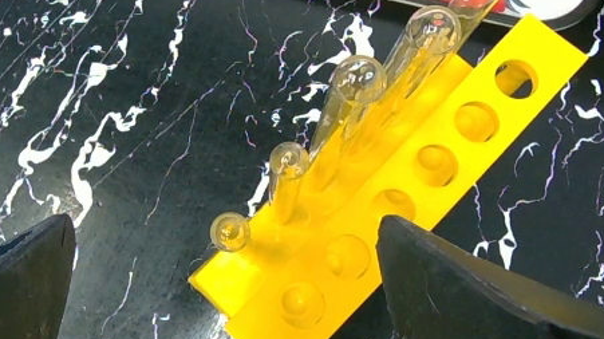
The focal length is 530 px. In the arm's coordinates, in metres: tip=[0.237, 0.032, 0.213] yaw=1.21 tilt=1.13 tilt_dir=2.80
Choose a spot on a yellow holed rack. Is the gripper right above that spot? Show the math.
Yellow holed rack: pixel (285, 290)
Spot straight below the gripper: (243, 266)
Offset right in the picture ≈ 0.023 m
Offset up in the picture ≈ -0.016 m
Picture right, in the arm's axes = (cos(yaw), sin(yaw)) = (cos(1.21), sin(1.21)) = (0.353, 0.936)
Picture up, in the arm's axes = (-sin(yaw), cos(yaw)) = (-0.936, 0.353)
Move = offset right * picture right + offset up * picture up = 0.023 * (0.353, 0.936) + (-0.016) * (-0.936, 0.353) = (0.023, 0.016) m
New position = tip + move = (0.237, 0.032) + (0.023, 0.016) = (0.260, 0.048) m
Distance to move = sqrt(0.023^2 + 0.016^2) = 0.028 m
Lined up (within 0.02 m)? 0.028 >= 0.02, so no
